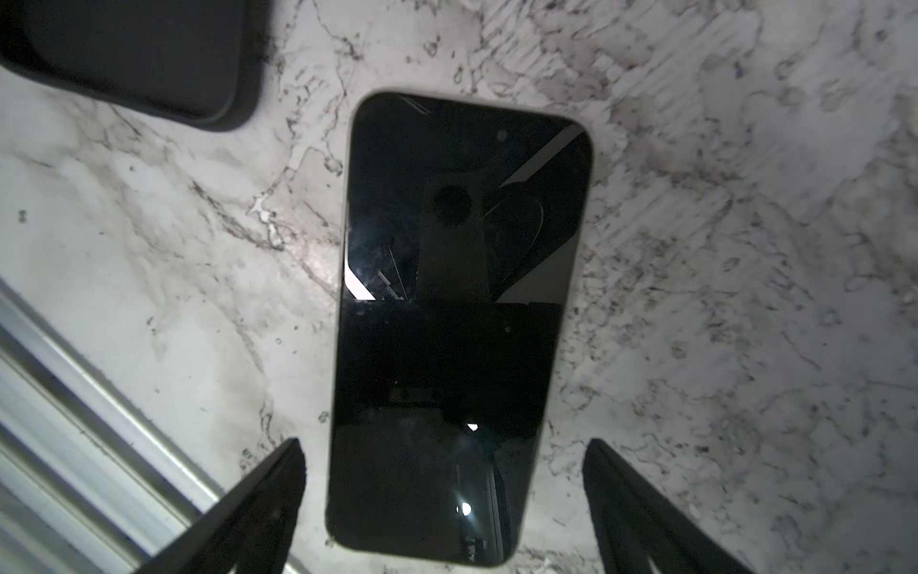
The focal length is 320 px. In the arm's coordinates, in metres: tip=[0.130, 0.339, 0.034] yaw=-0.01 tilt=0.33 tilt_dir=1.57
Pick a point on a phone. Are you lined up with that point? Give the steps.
Phone: pixel (470, 178)
Spot straight below the gripper: (443, 420)
Offset right in the picture ≈ 0.009 m
Offset up in the picture ≈ 0.078 m
Picture right, in the arm's axes = (cos(yaw), sin(yaw)) = (cos(-0.01), sin(-0.01)) = (1.000, -0.010)
Picture up, in the arm's axes = (-sin(yaw), cos(yaw)) = (0.010, 1.000)
Move = offset right × picture right + offset up × picture up = 0.009 × (1.000, -0.010) + 0.078 × (0.010, 1.000) = (0.010, 0.078) m
Target = tip + move = (0.130, 0.339) + (0.010, 0.078) = (0.140, 0.417) m
Length of the move = √(0.010² + 0.078²) = 0.079 m
Lined up (within 0.02 m)? 0.079 ≥ 0.02, so no
